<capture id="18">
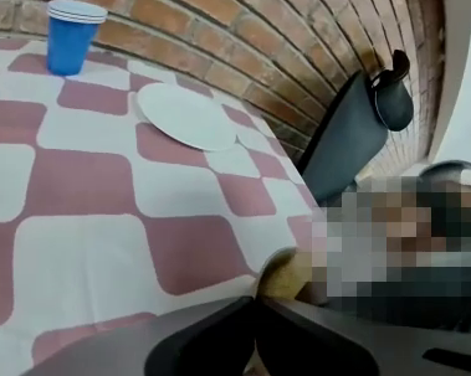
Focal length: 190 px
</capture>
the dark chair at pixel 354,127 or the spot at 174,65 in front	spot at 174,65
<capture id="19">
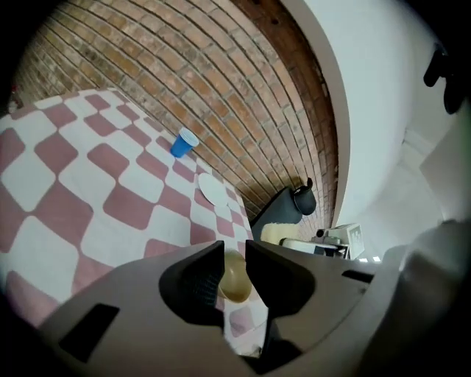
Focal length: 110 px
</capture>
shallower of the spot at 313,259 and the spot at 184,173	spot at 313,259
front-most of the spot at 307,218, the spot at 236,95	spot at 236,95
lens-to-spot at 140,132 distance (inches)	10.4
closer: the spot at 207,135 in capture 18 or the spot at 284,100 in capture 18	spot at 207,135 in capture 18
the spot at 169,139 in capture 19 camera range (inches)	15.1
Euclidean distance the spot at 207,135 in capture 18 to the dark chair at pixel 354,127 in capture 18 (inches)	18.1
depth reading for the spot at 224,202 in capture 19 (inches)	17.9
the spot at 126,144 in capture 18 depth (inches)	7.2
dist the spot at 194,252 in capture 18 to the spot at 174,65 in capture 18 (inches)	14.8
